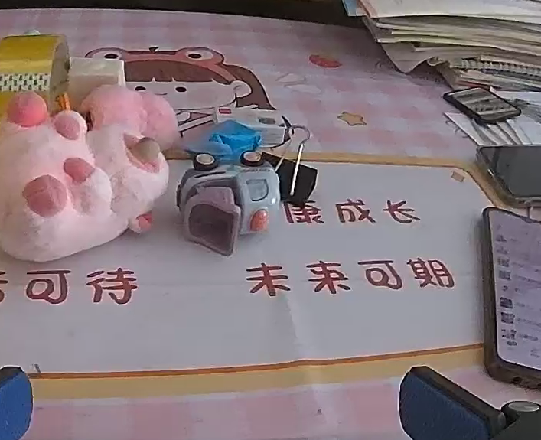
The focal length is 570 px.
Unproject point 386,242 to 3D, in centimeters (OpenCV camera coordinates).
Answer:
(7.7, 1.4, 37.3)

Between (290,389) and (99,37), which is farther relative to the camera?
(99,37)

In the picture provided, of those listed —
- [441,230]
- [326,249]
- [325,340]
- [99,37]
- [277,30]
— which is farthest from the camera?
[277,30]

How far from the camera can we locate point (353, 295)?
1.076ft

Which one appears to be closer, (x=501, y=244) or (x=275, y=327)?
(x=275, y=327)

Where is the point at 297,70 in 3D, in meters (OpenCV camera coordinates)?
(0.029, -0.156, 0.581)

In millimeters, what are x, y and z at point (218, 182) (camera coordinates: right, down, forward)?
(-30, -22, 332)

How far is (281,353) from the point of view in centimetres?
28.6

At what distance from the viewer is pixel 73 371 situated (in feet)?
0.830

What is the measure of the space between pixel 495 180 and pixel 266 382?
0.929 feet

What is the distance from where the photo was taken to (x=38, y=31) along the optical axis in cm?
58.5

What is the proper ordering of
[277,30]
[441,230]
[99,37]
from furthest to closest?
[277,30] → [99,37] → [441,230]

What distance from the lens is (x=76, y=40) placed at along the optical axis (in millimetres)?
571

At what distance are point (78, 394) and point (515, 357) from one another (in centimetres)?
23.1

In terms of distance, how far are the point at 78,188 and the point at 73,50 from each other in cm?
33.7

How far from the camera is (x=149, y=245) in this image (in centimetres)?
33.3

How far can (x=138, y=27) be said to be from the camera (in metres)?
0.623

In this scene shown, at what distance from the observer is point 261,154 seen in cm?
40.4

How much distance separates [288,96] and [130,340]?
31.7 cm

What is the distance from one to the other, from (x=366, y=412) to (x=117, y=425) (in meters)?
0.119

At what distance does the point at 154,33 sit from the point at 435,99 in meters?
0.319

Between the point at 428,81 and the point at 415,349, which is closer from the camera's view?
the point at 415,349

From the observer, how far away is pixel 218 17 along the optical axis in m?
0.686
